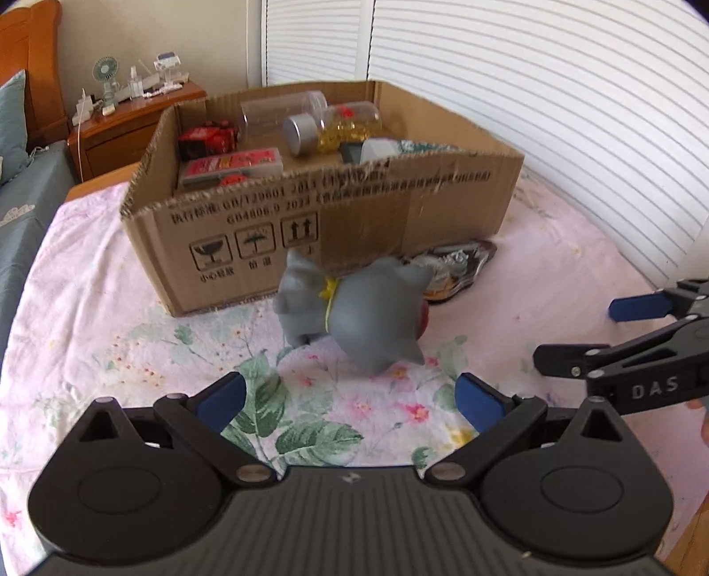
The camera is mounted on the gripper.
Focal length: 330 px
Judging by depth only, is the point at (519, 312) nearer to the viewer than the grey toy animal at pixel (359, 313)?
No
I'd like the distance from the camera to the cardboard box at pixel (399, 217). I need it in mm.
191 millimetres
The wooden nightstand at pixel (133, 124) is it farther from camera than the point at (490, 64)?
Yes
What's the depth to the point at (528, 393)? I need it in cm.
16.0 centimetres
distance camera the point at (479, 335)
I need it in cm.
18.6 centimetres
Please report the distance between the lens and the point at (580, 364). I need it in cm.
13.0 centimetres
